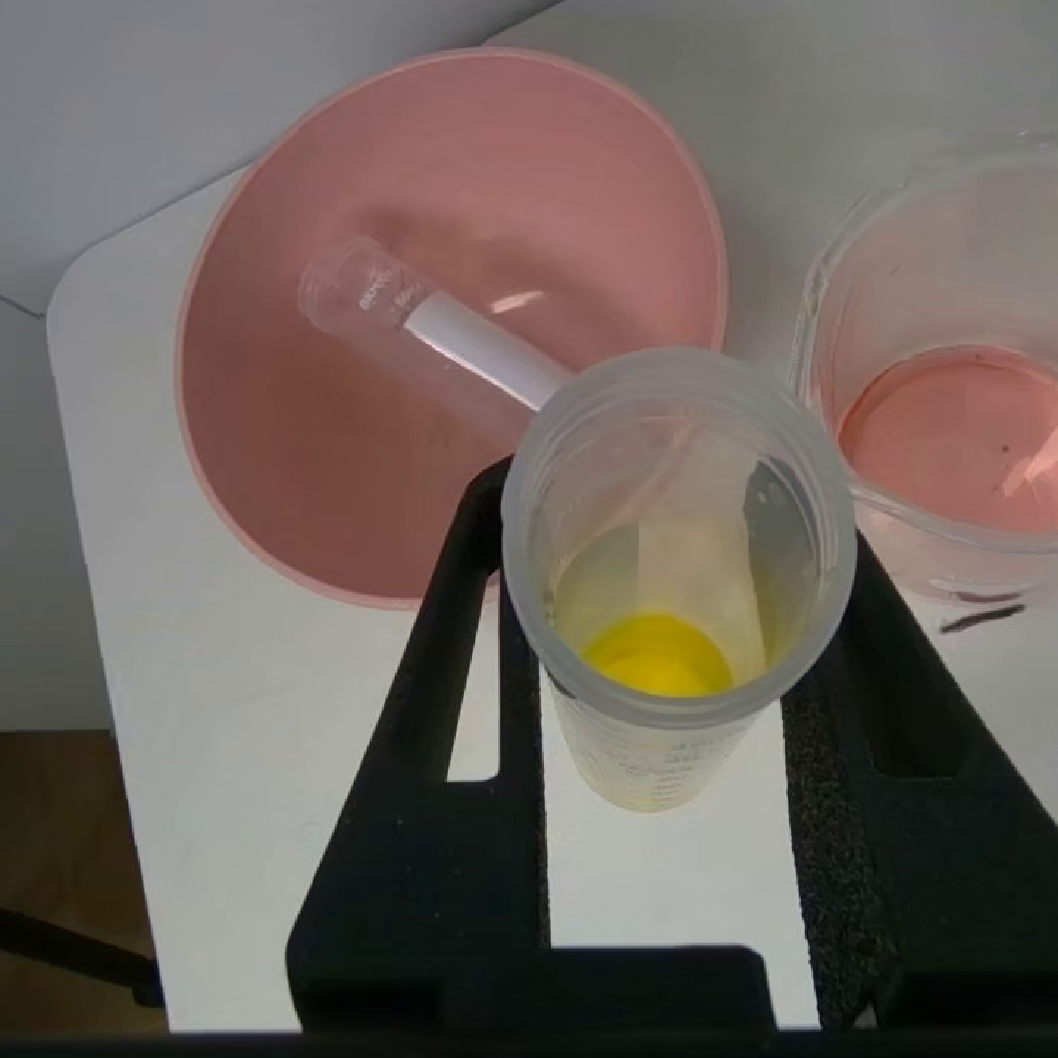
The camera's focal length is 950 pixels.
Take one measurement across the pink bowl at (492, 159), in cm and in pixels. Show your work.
Physical size ≈ 14.9 cm
Edge pixels: (205, 490), (653, 110)
Size in the image = √((653 - 205)² + (490 - 110)²) = 587 px
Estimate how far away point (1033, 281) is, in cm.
21.4
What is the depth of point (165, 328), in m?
0.357
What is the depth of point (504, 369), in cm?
25.9
